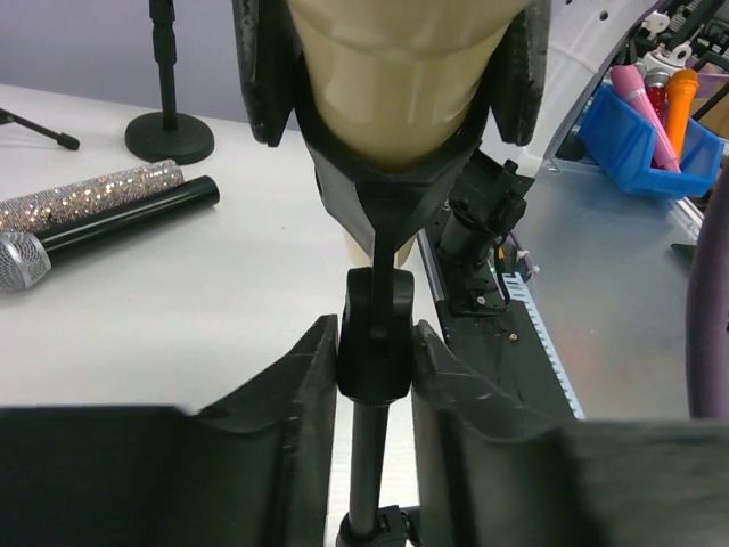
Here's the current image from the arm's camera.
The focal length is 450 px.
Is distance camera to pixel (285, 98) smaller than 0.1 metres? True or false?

true

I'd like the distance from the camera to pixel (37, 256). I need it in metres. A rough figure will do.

0.38 metres from the camera.

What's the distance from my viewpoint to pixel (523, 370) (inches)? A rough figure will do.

18 inches from the camera.

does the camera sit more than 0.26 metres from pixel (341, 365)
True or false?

false

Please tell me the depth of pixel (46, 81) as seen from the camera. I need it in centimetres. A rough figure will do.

Estimated at 64 centimetres.

